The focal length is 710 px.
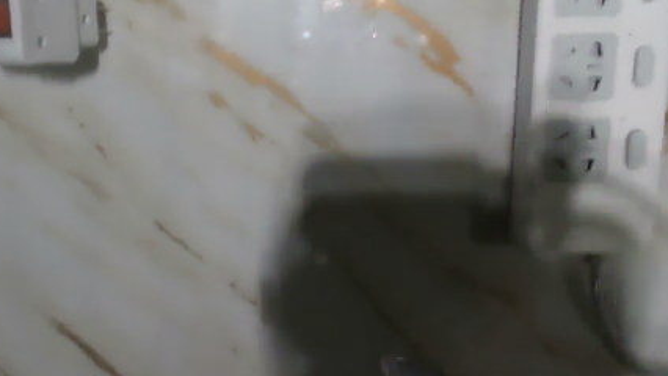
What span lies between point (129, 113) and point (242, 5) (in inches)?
3.59

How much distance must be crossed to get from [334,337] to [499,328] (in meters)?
0.101

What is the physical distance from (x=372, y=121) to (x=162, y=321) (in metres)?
0.180

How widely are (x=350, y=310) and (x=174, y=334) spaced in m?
0.112

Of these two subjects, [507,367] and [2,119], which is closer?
[2,119]

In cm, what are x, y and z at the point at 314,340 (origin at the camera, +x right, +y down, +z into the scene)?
(-1.2, 9.6, 44.1)

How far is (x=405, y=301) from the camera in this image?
0.438 meters

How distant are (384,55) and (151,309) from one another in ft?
0.688

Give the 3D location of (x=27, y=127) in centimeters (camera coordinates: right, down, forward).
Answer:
(-18.1, -3.6, 41.2)

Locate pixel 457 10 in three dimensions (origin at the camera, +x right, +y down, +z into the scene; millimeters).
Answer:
(68, -99, 403)

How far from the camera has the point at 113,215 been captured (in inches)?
16.68

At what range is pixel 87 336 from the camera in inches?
17.23

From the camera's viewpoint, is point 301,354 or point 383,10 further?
point 301,354

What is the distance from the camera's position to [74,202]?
1.383ft

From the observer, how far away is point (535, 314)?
441 mm

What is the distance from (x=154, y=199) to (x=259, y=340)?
0.110m

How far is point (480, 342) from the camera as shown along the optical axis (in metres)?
0.444

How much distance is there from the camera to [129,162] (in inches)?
16.43

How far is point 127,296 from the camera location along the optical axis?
0.433 m

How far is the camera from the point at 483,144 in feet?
1.377

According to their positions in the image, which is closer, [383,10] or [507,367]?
[383,10]
